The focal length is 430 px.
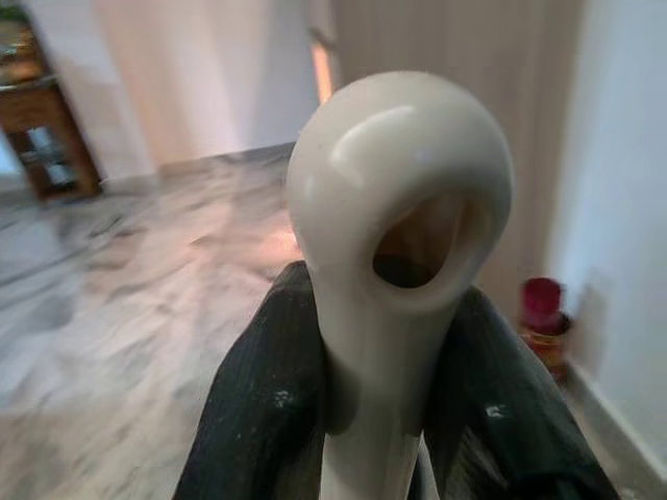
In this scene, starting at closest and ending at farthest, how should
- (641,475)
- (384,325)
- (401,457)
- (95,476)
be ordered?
(384,325), (401,457), (641,475), (95,476)

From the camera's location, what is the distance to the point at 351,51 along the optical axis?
801mm

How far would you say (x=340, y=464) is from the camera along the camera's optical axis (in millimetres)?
86

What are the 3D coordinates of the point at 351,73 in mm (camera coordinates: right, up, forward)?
(24, 336, 816)

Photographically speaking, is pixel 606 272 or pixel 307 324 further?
pixel 606 272

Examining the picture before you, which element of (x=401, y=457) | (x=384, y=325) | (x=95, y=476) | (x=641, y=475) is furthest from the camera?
(x=95, y=476)

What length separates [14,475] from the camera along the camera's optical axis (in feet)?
3.399

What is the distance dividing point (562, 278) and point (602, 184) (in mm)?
255

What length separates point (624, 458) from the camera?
0.831m

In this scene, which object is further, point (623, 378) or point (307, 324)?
point (623, 378)

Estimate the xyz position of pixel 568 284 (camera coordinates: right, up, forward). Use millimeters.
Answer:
(522, -85, 964)

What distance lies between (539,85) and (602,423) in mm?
707

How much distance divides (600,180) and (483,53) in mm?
336

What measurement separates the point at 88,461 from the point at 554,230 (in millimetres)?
1258

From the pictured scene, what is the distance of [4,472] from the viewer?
1046mm

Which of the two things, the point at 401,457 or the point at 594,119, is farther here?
the point at 594,119

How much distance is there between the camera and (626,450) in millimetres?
822

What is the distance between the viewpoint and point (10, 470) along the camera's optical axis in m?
1.050

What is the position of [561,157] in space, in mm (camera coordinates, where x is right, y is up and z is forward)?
(477, 193, 909)

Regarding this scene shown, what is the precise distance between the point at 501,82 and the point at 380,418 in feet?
2.960

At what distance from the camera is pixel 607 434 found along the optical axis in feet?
2.858

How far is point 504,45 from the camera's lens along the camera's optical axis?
81.4 cm

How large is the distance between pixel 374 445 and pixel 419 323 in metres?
0.032
